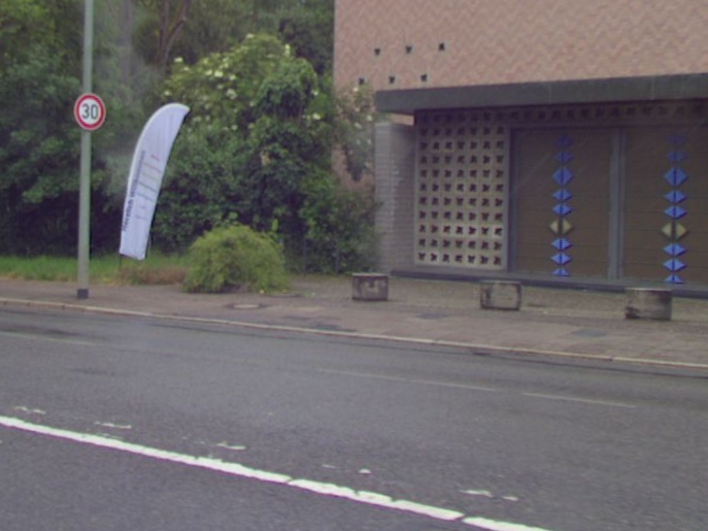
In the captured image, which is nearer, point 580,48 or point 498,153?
point 498,153

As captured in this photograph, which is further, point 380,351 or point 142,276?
point 142,276

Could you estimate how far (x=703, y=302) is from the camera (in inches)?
734

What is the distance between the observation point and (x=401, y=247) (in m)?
22.9

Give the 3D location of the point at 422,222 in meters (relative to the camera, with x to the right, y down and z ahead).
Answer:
(1.48, -0.96, 23.32)

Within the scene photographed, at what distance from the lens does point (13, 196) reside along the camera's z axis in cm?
2509

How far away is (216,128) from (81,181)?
3602 mm

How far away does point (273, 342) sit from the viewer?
41.3 feet

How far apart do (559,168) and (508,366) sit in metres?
11.5

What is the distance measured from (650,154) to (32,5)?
50.3 ft

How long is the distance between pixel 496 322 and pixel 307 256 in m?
9.16

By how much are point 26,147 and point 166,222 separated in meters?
4.65

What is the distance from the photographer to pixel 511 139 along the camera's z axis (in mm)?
22065

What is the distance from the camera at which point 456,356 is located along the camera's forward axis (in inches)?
460

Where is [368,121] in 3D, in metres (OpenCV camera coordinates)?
(0.33, -3.48, 25.47)

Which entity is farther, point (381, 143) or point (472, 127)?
point (381, 143)

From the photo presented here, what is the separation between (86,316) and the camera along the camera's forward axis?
15733mm

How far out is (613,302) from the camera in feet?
61.0

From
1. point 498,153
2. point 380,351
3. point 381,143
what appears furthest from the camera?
point 381,143

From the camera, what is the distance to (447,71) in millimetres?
26794

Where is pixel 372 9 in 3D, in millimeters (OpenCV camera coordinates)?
(481, -6779, 27908)

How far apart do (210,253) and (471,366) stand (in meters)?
8.92

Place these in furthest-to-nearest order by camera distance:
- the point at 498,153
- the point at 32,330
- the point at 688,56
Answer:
the point at 688,56, the point at 498,153, the point at 32,330
